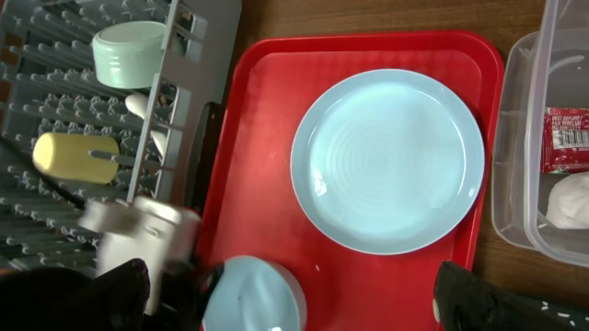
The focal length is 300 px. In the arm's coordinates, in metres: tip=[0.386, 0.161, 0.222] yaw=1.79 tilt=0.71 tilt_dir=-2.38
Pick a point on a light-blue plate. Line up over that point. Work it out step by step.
Light-blue plate: pixel (387, 156)
Going straight down, the gripper lands at: (383, 234)
Offset right in the picture ≈ 0.007 m
Offset up in the picture ≈ 0.078 m
Picture right, in the arm's axes = (cos(yaw), sin(yaw)) = (cos(1.79), sin(1.79)) = (-0.217, 0.976)
Picture up, in the arm's axes = (-sin(yaw), cos(yaw)) = (-0.976, -0.217)
Move = offset right × picture right + offset up × picture up = 0.007 × (-0.217, 0.976) + 0.078 × (-0.976, -0.217) = (-0.078, -0.010) m
Target = tip + move = (0.386, 0.161) + (-0.078, -0.010) = (0.308, 0.151) m
Distance to move = √((-0.078)² + (-0.010)²) = 0.079 m
Lined up already (within 0.02 m)? 0.079 ≥ 0.02, so no
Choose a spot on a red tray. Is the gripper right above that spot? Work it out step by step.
Red tray: pixel (369, 291)
Going straight down, the gripper lands at: (383, 234)
Offset right in the picture ≈ -0.017 m
Offset up in the picture ≈ -0.057 m
Picture right, in the arm's axes = (cos(yaw), sin(yaw)) = (cos(1.79), sin(1.79)) = (-0.217, 0.976)
Picture up, in the arm's axes = (-sin(yaw), cos(yaw)) = (-0.976, -0.217)
Move = offset right × picture right + offset up × picture up = -0.017 × (-0.217, 0.976) + (-0.057) × (-0.976, -0.217) = (0.059, -0.004) m
Target = tip + move = (0.386, 0.161) + (0.059, -0.004) = (0.445, 0.157) m
Distance to move = √(0.059² + (-0.004)²) = 0.059 m
Lined up (within 0.02 m)? 0.059 ≥ 0.02, so no
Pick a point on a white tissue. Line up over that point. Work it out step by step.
White tissue: pixel (567, 215)
Going straight down, the gripper lands at: (383, 234)
Offset right in the picture ≈ 0.134 m
Offset up in the picture ≈ 0.019 m
Picture right, in the arm's axes = (cos(yaw), sin(yaw)) = (cos(1.79), sin(1.79)) = (-0.217, 0.976)
Picture up, in the arm's axes = (-sin(yaw), cos(yaw)) = (-0.976, -0.217)
Move = offset right × picture right + offset up × picture up = 0.134 × (-0.217, 0.976) + 0.019 × (-0.976, -0.217) = (-0.048, 0.127) m
Target = tip + move = (0.386, 0.161) + (-0.048, 0.127) = (0.338, 0.288) m
Distance to move = √((-0.048)² + 0.127²) = 0.136 m
Lined up already (within 0.02 m)? 0.136 ≥ 0.02, so no
